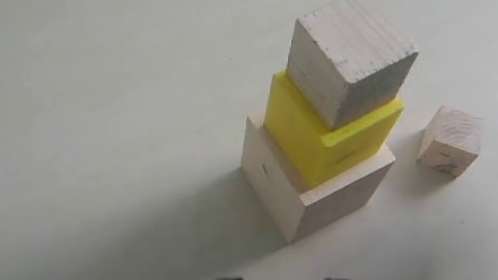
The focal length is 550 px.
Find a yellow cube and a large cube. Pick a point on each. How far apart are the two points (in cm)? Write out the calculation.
Yellow cube: at (320, 151), depth ≈ 33.6 cm
Large cube: at (349, 59), depth ≈ 29.2 cm
Offset across the image ≈ 4.9 cm
Depth offset = 33.6 − 29.2 = 4.4 cm
Straight-line distance = √(offset across the image² + depth offset²) = √(4.9² + 4.4²) = 6.6 cm
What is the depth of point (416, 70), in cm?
54.3
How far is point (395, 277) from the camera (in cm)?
44.0
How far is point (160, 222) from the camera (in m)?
0.438
